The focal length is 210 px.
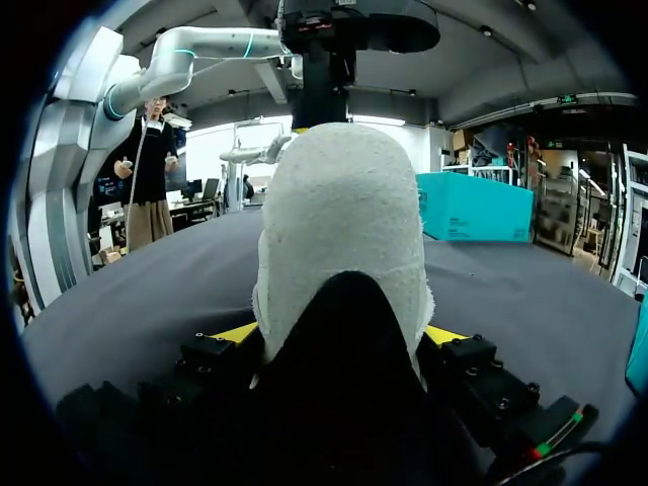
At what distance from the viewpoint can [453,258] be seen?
29.3 centimetres

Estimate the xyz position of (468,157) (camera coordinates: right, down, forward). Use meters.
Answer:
(2.576, -1.844, 3.425)

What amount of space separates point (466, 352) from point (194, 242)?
0.468m

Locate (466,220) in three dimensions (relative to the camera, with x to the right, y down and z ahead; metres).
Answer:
(0.256, -0.059, 0.376)

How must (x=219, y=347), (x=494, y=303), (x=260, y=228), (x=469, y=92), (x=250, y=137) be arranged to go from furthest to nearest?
(x=469, y=92) > (x=250, y=137) > (x=260, y=228) > (x=494, y=303) > (x=219, y=347)

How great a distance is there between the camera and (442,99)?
372.3 centimetres

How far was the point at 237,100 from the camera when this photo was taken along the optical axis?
374.8cm

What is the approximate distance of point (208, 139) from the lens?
3993mm

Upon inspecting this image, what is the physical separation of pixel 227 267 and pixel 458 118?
5.368 metres

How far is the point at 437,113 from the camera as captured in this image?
4.168 meters

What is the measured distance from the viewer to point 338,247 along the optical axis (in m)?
0.067

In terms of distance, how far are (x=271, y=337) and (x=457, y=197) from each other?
15.93 inches

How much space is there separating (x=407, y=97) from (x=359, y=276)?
18.671 ft

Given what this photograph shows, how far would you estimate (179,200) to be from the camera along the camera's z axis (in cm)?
400.8

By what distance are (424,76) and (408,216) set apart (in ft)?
16.148

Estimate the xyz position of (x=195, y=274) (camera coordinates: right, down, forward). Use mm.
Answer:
(-181, 32, 222)

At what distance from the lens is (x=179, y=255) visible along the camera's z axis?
0.944ft

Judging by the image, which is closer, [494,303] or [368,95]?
[494,303]

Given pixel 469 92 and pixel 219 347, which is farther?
pixel 469 92

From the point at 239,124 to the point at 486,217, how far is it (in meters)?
2.399

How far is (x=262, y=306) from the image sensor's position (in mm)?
79

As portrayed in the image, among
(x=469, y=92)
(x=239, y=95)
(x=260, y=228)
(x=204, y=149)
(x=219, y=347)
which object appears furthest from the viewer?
(x=204, y=149)

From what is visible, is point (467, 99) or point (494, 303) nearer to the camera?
point (494, 303)
